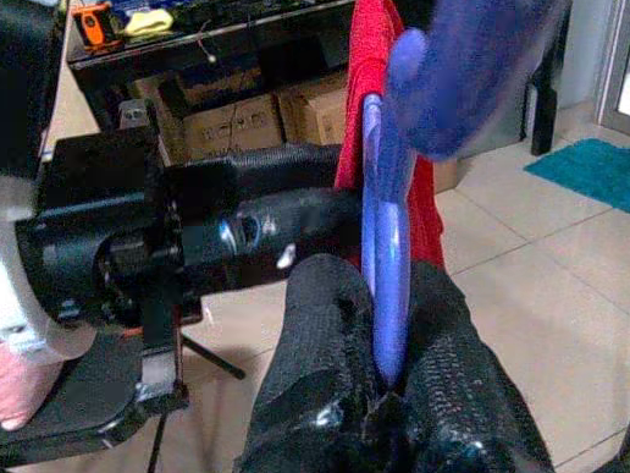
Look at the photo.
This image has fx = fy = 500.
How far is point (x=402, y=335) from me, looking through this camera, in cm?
6.7 cm

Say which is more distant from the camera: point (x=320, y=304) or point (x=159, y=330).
Point (x=159, y=330)

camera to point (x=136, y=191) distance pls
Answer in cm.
14.0 cm

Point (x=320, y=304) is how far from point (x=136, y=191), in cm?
8.8 cm

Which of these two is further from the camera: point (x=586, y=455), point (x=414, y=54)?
Point (x=586, y=455)

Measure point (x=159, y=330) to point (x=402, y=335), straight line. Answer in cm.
9.8 cm

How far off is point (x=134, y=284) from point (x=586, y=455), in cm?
97.1 cm

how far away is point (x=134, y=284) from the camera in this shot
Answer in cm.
14.9 cm

